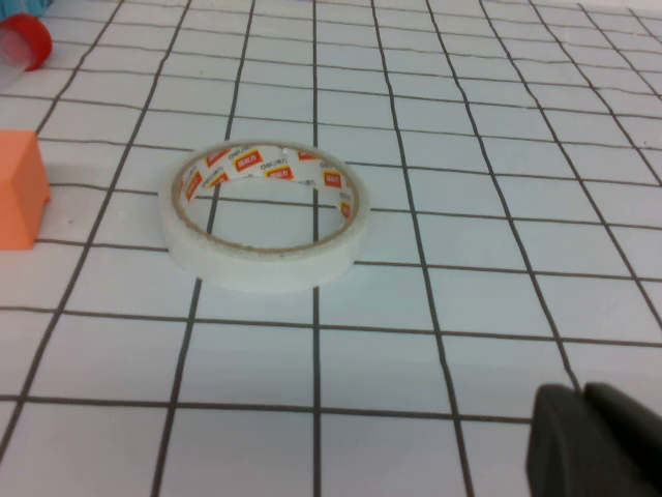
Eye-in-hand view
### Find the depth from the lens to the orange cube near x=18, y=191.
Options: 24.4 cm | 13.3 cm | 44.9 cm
24.4 cm

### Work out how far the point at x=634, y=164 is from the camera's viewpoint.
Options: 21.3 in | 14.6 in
14.6 in

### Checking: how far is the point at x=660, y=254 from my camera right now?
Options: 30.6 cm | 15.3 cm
30.6 cm

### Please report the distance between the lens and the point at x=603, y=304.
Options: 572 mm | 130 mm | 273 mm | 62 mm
273 mm

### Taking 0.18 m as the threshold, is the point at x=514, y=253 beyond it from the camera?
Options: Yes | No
Yes

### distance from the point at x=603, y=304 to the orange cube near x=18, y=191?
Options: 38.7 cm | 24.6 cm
24.6 cm

